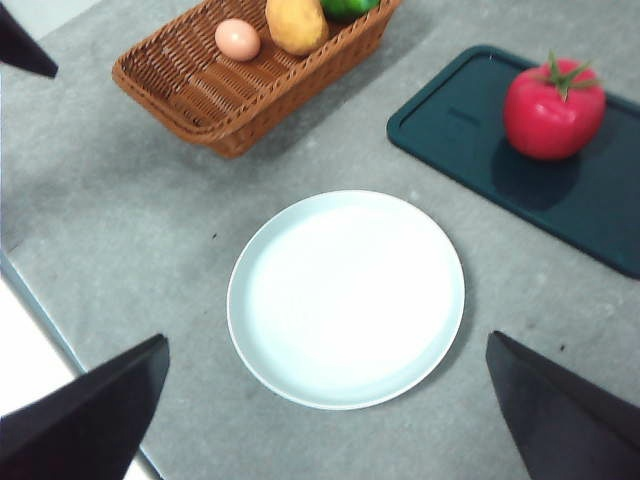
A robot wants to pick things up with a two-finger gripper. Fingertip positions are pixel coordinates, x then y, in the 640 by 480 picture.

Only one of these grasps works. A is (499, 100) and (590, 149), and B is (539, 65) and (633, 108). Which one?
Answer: A

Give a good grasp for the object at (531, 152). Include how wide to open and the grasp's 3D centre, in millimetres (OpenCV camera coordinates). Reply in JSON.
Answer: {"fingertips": [[494, 105], [609, 126]], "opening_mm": 90, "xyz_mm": [185, -103, 377]}

